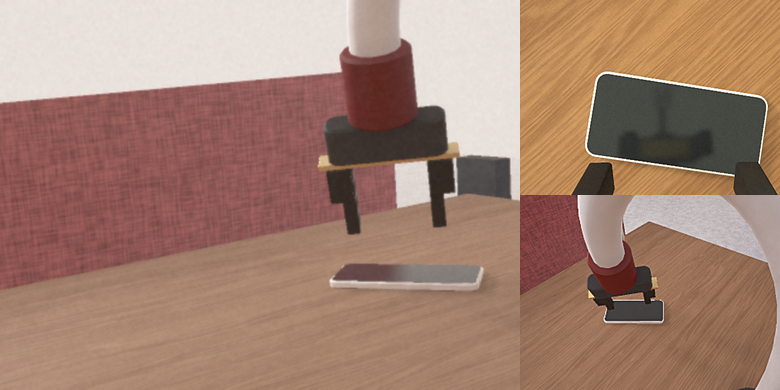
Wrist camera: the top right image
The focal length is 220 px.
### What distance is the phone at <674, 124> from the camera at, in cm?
The camera is 19 cm from the phone at <674, 124>.

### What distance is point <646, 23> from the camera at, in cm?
The camera is 20 cm from point <646, 23>.

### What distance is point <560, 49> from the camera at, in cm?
The camera is 20 cm from point <560, 49>.

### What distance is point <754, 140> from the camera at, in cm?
The camera is 18 cm from point <754, 140>.

